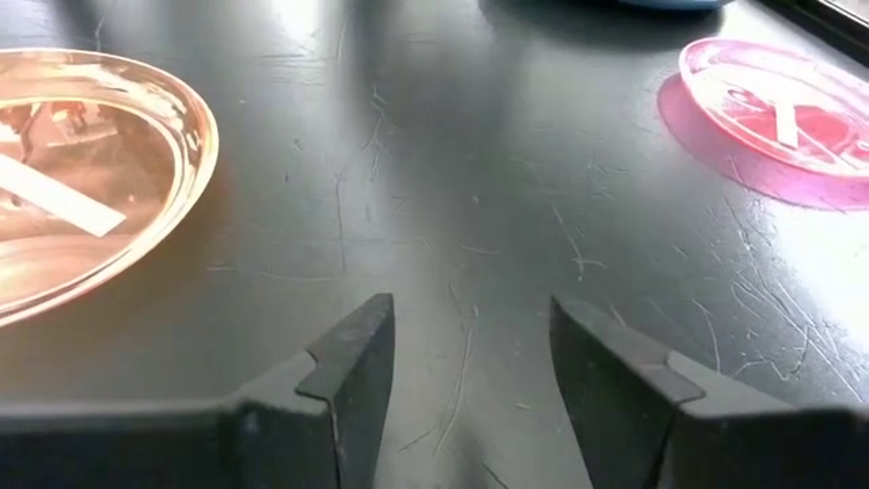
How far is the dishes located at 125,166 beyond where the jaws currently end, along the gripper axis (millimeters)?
Roughly 99 millimetres ahead of the tips.
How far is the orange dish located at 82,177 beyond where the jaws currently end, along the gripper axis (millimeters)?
Roughly 90 millimetres ahead of the tips.
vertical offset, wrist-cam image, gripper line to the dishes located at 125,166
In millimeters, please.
Estimate: 21 millimetres up.
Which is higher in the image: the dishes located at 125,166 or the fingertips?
In the image, the dishes located at 125,166 appears higher than the fingertips.
